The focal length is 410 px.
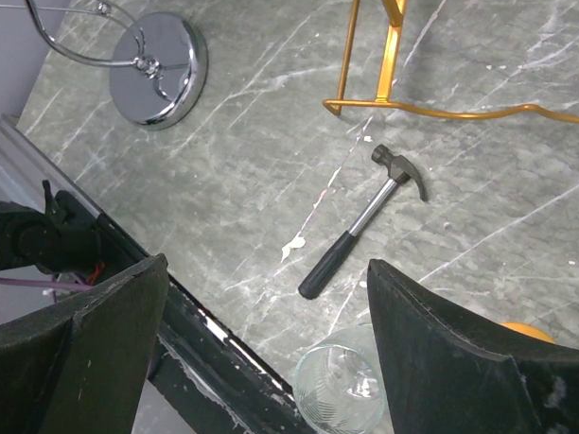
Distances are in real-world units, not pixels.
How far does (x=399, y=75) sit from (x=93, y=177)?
0.422 m

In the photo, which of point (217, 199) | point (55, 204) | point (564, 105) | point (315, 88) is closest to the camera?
point (564, 105)

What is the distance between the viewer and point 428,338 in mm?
87

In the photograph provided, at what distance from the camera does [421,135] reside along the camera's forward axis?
0.386 meters

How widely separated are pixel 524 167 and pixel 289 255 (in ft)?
0.763

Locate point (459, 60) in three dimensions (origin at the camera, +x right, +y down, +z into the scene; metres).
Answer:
(0.155, -0.142, 0.375)

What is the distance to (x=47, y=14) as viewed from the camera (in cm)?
61.9

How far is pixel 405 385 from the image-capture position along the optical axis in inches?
4.05

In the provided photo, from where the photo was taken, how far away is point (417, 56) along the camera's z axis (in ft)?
1.281

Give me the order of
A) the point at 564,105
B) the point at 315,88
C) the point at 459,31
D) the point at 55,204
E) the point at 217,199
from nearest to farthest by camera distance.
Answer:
the point at 564,105 → the point at 459,31 → the point at 315,88 → the point at 217,199 → the point at 55,204

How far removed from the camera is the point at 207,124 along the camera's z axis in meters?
0.486

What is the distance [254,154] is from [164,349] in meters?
0.257

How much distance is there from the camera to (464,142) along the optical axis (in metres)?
0.370

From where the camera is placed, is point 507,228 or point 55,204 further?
point 55,204

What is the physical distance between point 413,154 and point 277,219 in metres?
0.154

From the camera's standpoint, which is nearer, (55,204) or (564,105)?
(564,105)

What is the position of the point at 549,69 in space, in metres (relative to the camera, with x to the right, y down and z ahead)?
(0.218, -0.124, 0.345)

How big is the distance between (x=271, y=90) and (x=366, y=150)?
13.1cm

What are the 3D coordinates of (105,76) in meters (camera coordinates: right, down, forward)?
(-0.257, -0.196, 0.562)

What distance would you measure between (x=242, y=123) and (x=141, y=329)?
14.64 inches

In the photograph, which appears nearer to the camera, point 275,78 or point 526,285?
point 526,285

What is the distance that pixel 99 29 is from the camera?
22.49 inches

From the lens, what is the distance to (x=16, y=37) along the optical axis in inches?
23.79
